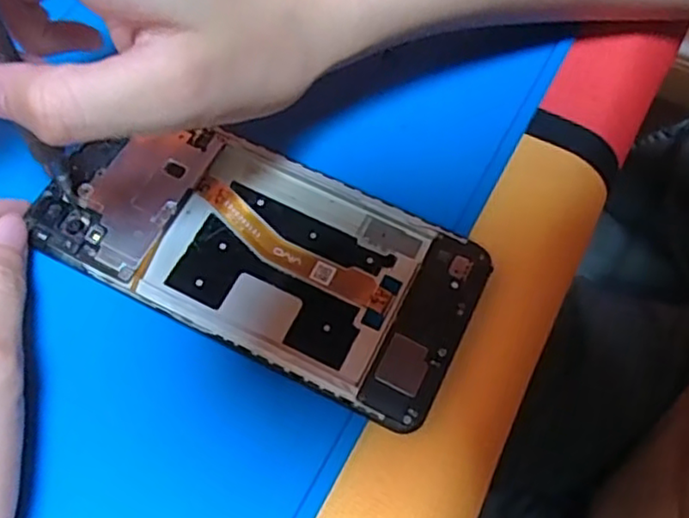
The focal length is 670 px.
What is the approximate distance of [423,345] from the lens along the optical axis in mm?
216

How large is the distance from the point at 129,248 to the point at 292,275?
0.056 meters

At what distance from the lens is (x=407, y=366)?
0.702 feet

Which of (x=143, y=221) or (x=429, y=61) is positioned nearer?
(x=143, y=221)

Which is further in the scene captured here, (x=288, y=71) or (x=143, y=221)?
(x=143, y=221)

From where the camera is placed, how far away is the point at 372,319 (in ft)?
0.738

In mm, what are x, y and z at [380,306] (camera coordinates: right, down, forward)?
(12, 16, 226)

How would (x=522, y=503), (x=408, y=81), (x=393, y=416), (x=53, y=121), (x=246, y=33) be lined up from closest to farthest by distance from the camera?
(x=53, y=121) → (x=246, y=33) → (x=393, y=416) → (x=408, y=81) → (x=522, y=503)

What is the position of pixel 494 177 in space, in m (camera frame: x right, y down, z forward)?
(0.057, -0.031, 0.255)

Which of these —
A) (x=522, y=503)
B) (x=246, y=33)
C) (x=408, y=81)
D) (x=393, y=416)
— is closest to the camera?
(x=246, y=33)

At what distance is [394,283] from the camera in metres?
0.231

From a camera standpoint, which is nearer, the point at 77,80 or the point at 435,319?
the point at 77,80

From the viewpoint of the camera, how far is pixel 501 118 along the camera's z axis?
0.866 feet

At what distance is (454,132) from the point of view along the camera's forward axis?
26.1 cm

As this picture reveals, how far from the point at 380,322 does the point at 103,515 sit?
105 millimetres

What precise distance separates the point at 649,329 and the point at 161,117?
0.390 meters

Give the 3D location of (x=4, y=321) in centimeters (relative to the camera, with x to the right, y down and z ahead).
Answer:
(-9.8, 1.8, 19.3)

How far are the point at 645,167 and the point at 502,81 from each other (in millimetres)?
354

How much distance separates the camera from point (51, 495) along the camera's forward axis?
0.203m

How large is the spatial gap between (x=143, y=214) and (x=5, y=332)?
62mm

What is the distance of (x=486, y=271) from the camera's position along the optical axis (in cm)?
22.9

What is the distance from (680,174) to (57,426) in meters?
0.523

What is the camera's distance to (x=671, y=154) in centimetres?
56.0
